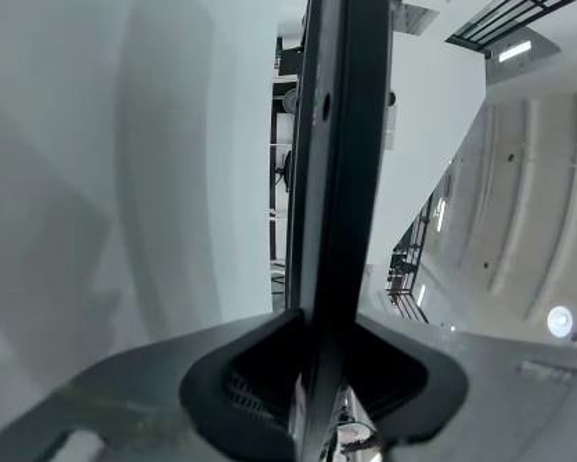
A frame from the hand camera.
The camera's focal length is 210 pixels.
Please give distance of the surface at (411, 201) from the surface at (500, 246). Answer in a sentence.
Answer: The surface at (500, 246) lies at a distance from the surface at (411, 201) of about 4.00 m.
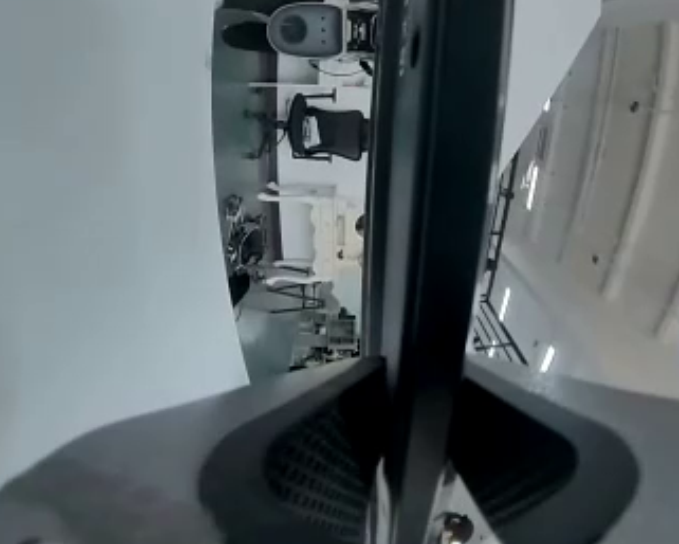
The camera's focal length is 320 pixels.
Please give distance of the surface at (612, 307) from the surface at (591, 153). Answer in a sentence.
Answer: The surface at (591, 153) lies at a distance from the surface at (612, 307) of about 3.22 m.
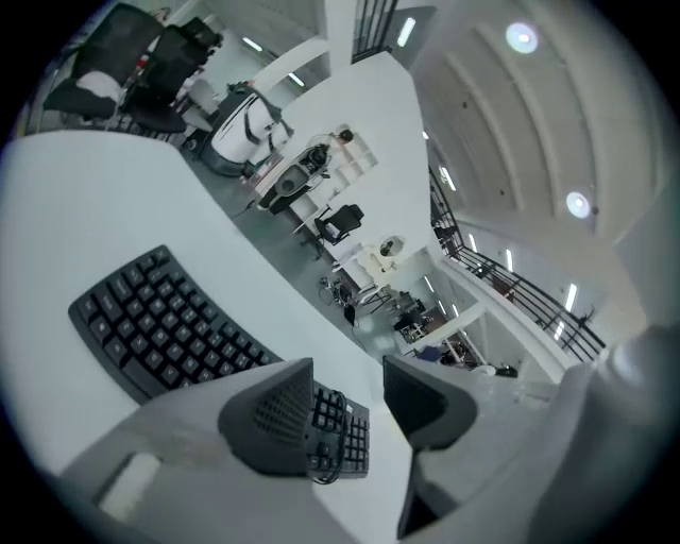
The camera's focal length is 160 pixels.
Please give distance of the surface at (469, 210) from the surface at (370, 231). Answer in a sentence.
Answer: The surface at (370, 231) lies at a distance from the surface at (469, 210) of about 5.71 m.
